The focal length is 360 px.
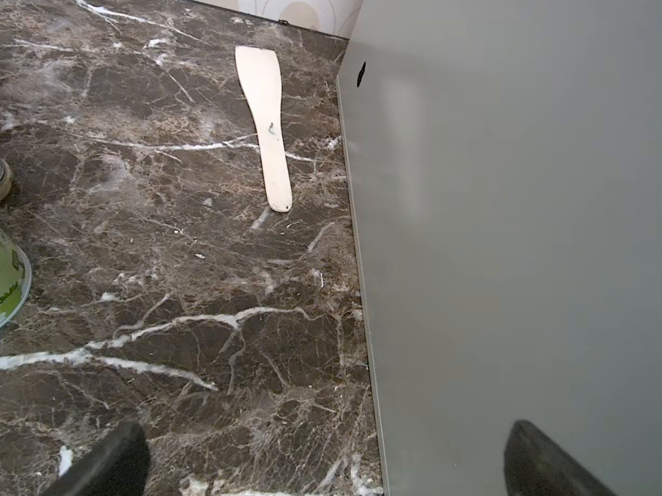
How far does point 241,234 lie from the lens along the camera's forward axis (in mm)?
313

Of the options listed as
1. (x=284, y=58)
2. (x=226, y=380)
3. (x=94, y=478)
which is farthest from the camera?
(x=284, y=58)

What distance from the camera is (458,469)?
0.191 meters

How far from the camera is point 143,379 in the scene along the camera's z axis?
243 millimetres

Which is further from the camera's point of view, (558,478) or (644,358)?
(644,358)

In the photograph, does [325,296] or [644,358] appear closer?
[644,358]

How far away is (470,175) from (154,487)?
25.2 cm

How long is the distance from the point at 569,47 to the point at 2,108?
40.4cm

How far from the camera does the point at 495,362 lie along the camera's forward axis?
6.72 inches

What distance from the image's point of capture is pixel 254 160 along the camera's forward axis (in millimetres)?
353

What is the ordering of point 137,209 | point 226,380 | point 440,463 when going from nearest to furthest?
point 440,463
point 226,380
point 137,209

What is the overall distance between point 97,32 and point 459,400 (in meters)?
0.454

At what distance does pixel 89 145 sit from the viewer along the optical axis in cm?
30.6

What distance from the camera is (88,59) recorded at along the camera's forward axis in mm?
345

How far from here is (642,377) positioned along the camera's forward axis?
11.3cm

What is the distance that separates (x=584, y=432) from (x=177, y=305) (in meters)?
0.249

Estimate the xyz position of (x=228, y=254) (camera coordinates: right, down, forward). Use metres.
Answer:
(-0.086, 0.005, 0.301)

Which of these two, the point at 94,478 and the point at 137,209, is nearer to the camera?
the point at 94,478

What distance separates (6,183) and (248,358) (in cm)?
21.6

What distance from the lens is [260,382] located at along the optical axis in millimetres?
265

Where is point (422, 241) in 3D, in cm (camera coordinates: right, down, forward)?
(5.9, -0.4, 23.5)

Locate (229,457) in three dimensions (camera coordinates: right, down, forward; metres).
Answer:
(-0.067, 0.129, 0.239)

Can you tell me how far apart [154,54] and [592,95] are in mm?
396
